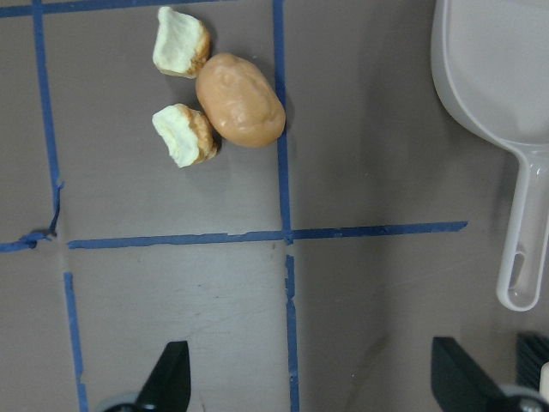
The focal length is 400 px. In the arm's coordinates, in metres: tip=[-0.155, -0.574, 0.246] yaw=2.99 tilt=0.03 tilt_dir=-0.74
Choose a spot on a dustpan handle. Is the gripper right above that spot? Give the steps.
Dustpan handle: pixel (523, 261)
Going straight down, the gripper lands at: (296, 238)
Offset right in the picture ≈ 0.191 m
Offset up in the picture ≈ -0.009 m
Picture right, in the arm's axes = (cos(yaw), sin(yaw)) = (cos(2.99), sin(2.99)) = (-0.989, 0.151)
Picture up, in the arm's axes = (-sin(yaw), cos(yaw)) = (-0.151, -0.989)
Move = offset right · picture right + offset up · picture up = 0.191 · (-0.989, 0.151) + (-0.009) · (-0.151, -0.989) = (-0.188, 0.038) m
Goal = tip + move = (-0.155, -0.574) + (-0.188, 0.038) = (-0.343, -0.536) m
Length of the move = √((-0.188)² + 0.038²) = 0.192 m
Lined up (within 0.02 m)? 0.192 ≥ 0.02, so no
